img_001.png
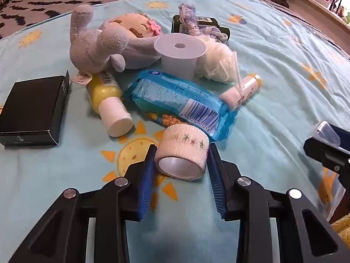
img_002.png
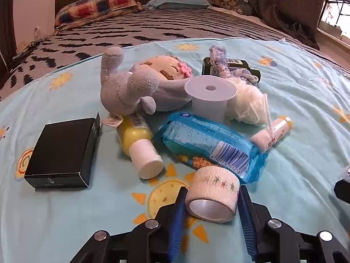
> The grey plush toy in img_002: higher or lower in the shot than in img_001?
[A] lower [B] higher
[A] lower
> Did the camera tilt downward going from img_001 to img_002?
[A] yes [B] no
[B] no
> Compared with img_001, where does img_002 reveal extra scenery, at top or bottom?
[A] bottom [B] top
[B] top
